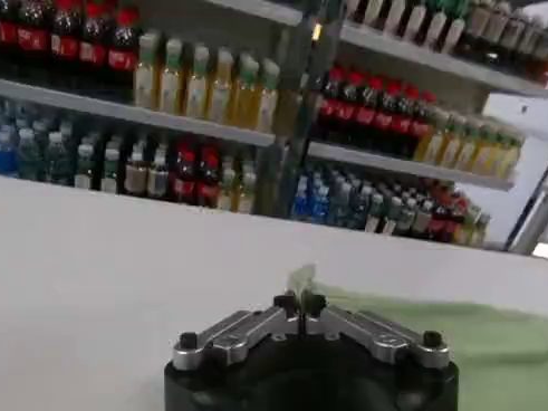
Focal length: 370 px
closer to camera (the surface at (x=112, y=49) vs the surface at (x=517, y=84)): surface at (x=112, y=49)
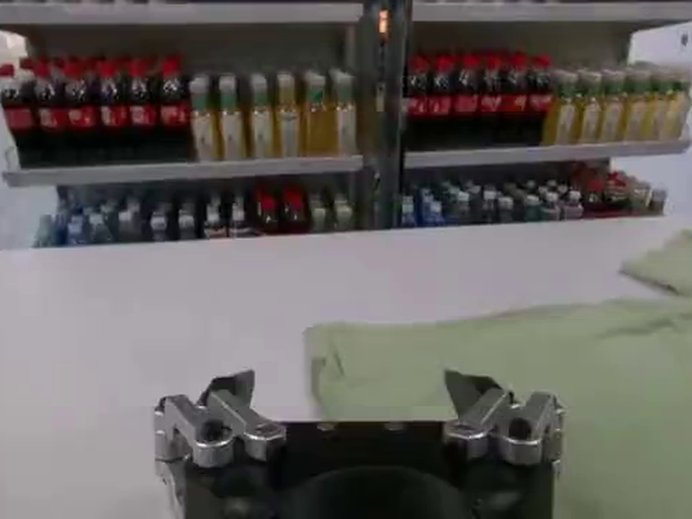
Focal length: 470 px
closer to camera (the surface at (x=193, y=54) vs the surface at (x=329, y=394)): surface at (x=329, y=394)
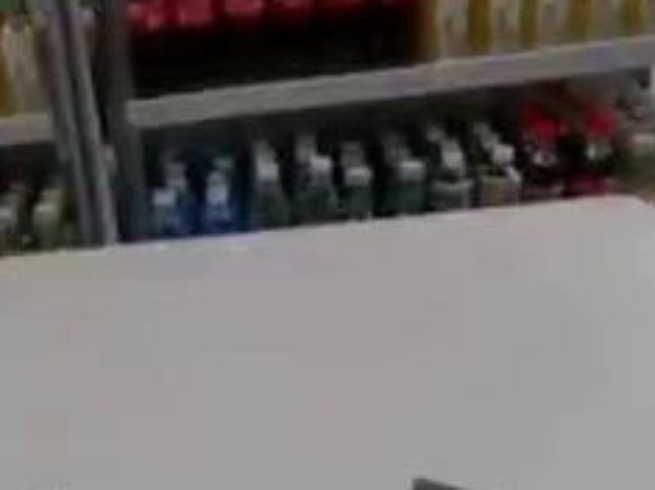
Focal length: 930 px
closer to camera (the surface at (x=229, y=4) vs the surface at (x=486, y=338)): surface at (x=486, y=338)
